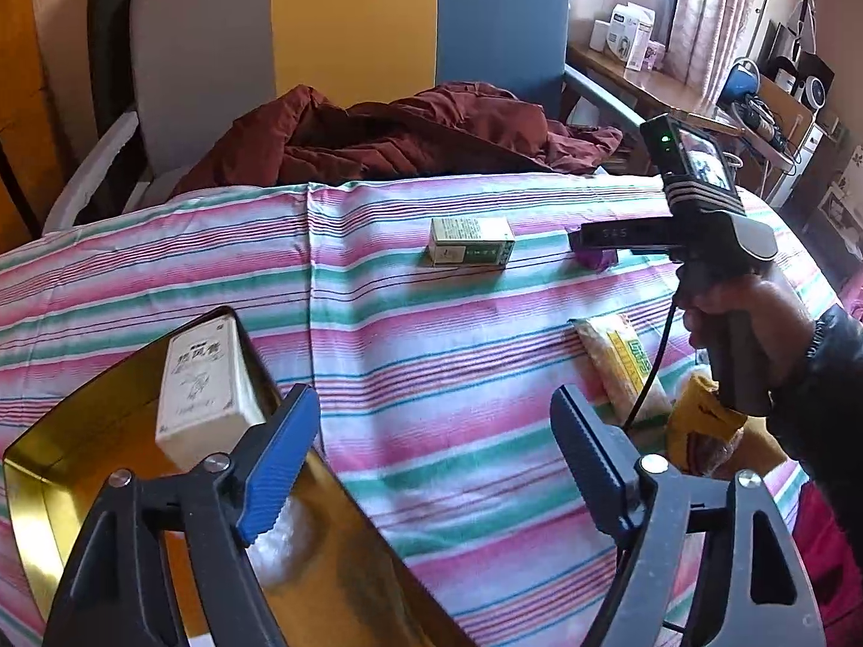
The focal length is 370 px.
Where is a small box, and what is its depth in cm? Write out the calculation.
Pixel: (457, 240)
Edges: (430, 241), (514, 241)
Size in pixels = 514 - 430 = 84 px
Real size ~ 7.3 cm
Distance from the camera = focal length * real size / size in pixels = 370 * 7.3 / 84 = 32.2 cm
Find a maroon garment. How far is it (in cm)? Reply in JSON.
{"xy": [453, 127], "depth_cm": 48.9}
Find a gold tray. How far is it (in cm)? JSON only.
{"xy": [351, 591], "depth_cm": 15.8}
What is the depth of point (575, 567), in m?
0.170
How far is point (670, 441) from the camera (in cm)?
22.2
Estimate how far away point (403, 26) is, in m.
0.681
